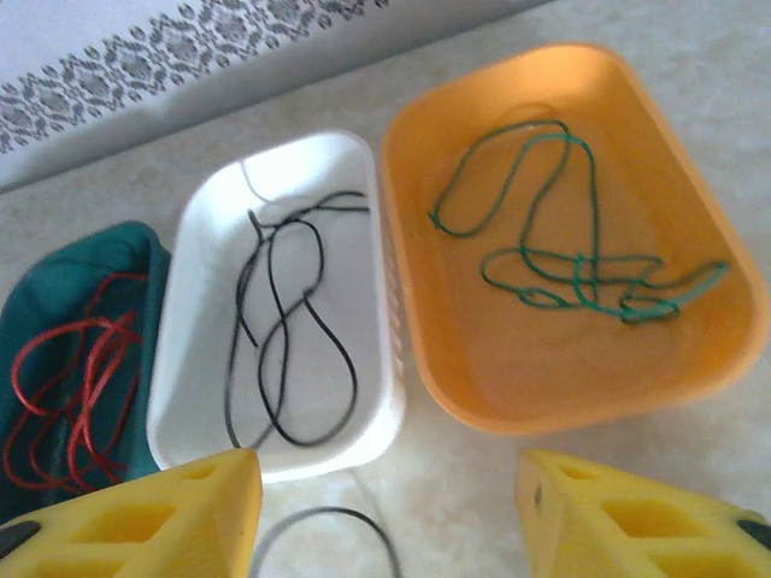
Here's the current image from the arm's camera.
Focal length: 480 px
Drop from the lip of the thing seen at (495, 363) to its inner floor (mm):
63
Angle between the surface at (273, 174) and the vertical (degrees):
17
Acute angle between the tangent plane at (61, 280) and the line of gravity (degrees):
6
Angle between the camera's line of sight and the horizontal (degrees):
56
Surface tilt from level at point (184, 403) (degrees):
84
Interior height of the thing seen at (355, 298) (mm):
63
